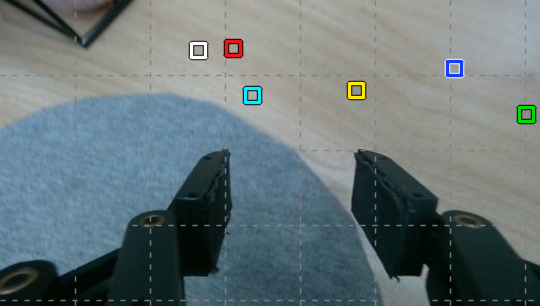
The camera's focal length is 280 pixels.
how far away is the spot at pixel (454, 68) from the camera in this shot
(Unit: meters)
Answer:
about 0.148 meters
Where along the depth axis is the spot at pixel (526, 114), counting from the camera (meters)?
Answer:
about 0.139 meters
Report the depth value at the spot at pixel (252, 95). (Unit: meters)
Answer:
about 0.147 meters
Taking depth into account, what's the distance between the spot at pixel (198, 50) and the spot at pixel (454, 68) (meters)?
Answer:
about 0.141 meters
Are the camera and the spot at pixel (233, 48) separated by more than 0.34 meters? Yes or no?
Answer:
no
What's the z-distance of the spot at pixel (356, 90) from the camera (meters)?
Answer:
about 0.146 meters
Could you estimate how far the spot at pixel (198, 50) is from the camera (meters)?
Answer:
about 0.157 meters
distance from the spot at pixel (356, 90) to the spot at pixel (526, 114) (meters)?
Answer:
about 0.085 meters
